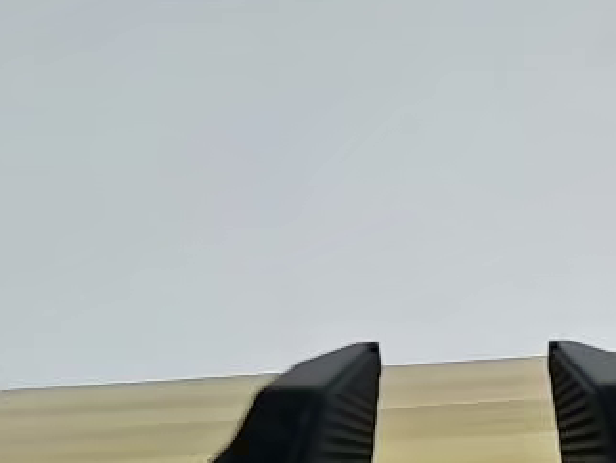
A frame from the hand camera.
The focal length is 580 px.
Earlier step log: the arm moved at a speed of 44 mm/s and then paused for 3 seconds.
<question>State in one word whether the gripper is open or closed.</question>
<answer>Open</answer>
<question>Which has the larger distance to the camera, the pale wall at (402, 92) or the spot at pixel (559, 383)?</question>
<answer>the pale wall at (402, 92)</answer>
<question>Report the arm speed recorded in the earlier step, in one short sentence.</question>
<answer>The arm moved at 44 mm/s.</answer>
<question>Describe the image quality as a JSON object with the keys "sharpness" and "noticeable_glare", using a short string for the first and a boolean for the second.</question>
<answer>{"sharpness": "soft, slightly blurry", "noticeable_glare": false}</answer>
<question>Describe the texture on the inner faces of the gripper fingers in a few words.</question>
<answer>Parallel ridges or grooves</answer>
